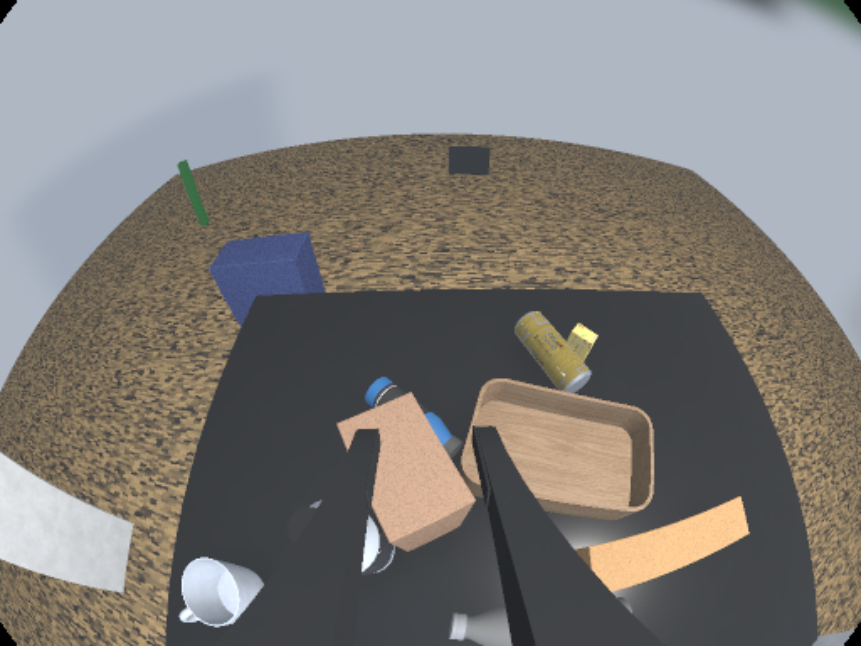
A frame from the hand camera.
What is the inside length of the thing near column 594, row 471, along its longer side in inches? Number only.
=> 9
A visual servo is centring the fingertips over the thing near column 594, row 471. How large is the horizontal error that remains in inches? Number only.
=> 7
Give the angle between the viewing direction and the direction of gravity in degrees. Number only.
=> 42
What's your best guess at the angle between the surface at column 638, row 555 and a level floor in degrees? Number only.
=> 0
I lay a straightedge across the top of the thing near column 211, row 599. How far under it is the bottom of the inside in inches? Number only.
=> 3
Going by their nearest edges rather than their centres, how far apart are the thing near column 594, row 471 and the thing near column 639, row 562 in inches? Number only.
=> 1
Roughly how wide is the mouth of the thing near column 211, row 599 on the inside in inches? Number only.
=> 3
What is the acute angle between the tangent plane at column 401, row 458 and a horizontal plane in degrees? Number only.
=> 0
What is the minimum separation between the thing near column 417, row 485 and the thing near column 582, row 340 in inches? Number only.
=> 11
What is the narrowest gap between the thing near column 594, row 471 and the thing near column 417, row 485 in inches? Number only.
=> 1
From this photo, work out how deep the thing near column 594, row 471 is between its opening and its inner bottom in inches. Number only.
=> 2
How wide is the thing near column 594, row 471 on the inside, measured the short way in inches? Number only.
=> 5
